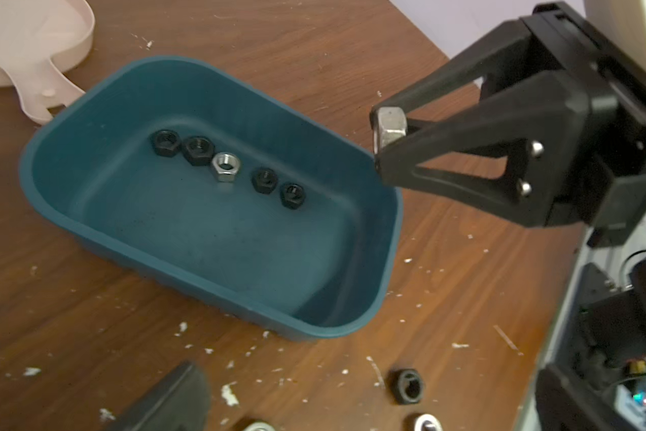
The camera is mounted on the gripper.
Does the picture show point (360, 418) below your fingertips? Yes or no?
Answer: Yes.
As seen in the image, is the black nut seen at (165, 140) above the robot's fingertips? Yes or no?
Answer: Yes.
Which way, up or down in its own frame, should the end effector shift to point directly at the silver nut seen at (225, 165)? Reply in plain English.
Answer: The gripper should go down.
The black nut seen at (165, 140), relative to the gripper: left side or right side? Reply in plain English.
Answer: It's left for the black nut seen at (165, 140).
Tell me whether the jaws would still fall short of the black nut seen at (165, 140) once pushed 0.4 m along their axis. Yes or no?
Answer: No.
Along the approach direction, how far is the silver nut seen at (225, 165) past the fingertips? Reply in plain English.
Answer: 0.229 m more.
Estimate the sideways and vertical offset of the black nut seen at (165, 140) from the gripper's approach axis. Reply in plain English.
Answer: It's 0.182 m to the left and 0.024 m down in the gripper's frame.
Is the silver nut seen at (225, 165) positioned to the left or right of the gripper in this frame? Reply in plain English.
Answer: The answer is left.
